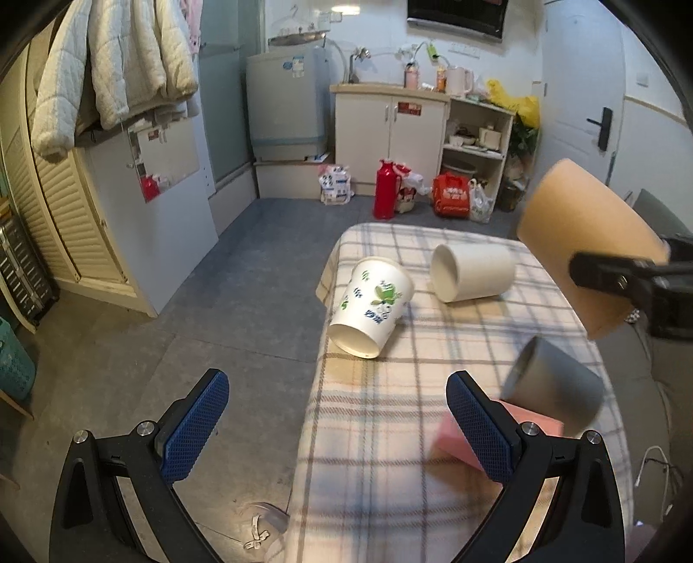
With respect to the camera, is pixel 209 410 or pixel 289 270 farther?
pixel 289 270

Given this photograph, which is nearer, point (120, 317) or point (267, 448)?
point (267, 448)

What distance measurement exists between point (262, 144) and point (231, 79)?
539 mm

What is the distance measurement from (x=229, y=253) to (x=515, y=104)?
213.6cm

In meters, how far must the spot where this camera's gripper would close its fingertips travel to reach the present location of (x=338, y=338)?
0.13

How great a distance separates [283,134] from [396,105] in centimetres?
75.3

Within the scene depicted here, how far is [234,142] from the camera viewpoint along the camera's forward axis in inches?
55.70

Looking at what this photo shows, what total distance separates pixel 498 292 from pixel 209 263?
129.9 cm

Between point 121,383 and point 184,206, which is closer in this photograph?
point 121,383

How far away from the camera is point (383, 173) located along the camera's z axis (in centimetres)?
136.7

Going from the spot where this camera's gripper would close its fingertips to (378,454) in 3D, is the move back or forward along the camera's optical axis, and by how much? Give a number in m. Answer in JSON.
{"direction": "forward", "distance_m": 0.060}

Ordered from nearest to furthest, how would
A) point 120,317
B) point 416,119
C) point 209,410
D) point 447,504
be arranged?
point 209,410 < point 447,504 < point 120,317 < point 416,119

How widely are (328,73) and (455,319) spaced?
1.92 meters

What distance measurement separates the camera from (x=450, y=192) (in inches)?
58.74

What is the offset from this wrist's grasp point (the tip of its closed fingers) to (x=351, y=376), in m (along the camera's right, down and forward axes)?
(0.015, 0.042, 0.116)

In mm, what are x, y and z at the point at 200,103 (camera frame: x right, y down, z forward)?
(-711, -1012, 989)

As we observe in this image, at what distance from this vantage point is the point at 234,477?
22.42 inches

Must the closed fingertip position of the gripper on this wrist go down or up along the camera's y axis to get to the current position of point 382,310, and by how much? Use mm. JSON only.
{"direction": "up", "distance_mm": 22}

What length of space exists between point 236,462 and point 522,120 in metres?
2.39

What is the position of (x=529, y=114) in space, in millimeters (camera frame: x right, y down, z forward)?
(1337, -1267, 1146)

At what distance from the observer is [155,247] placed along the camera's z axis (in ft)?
3.05

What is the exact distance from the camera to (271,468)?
1.972ft

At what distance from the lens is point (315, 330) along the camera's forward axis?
3.129 ft

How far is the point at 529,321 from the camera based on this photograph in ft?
0.96

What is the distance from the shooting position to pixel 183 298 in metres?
1.07

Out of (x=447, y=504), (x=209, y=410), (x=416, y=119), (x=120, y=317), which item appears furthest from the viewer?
(x=416, y=119)

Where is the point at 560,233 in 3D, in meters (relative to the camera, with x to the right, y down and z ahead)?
(0.125, -0.035, 0.107)
